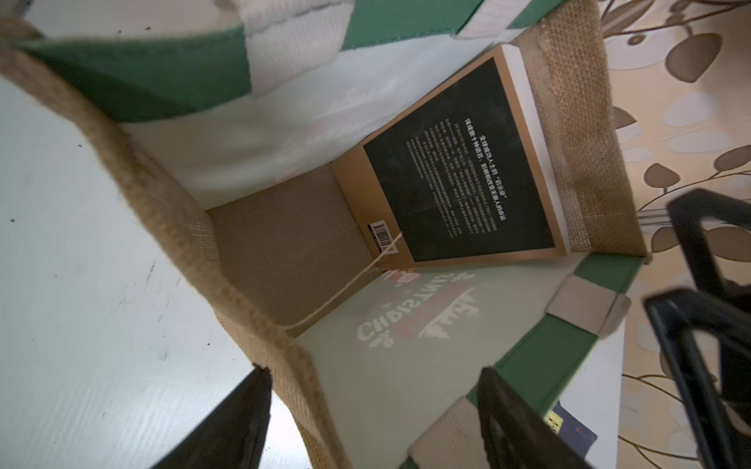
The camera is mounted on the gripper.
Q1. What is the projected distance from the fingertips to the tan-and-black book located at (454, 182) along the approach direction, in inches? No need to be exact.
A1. 6

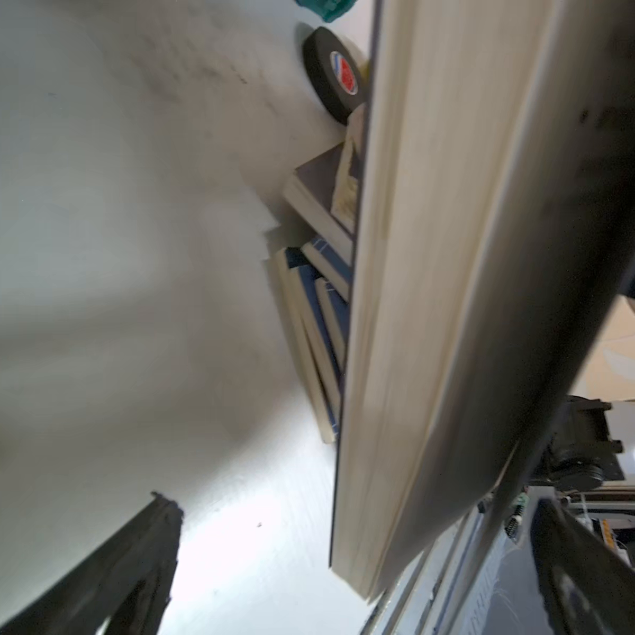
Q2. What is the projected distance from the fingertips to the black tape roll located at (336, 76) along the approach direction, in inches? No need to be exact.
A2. 14

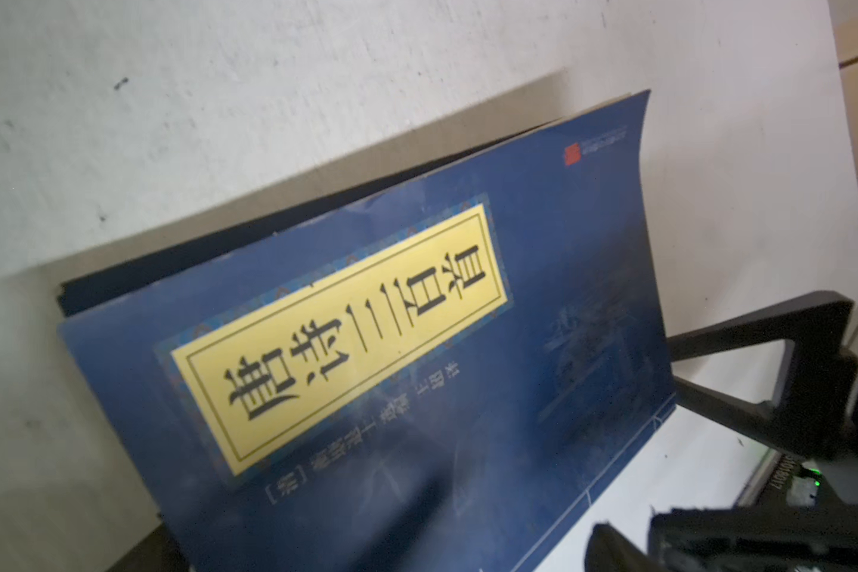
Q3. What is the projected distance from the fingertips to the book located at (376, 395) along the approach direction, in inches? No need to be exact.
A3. 1

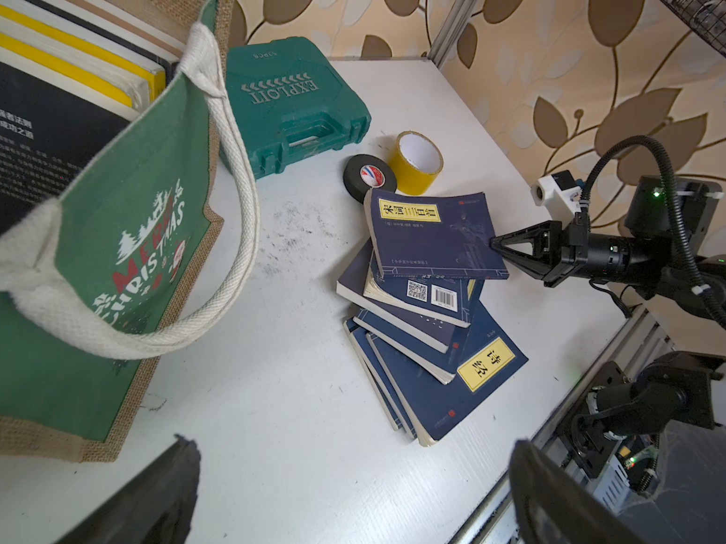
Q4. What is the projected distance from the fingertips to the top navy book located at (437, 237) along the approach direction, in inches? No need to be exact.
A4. 13

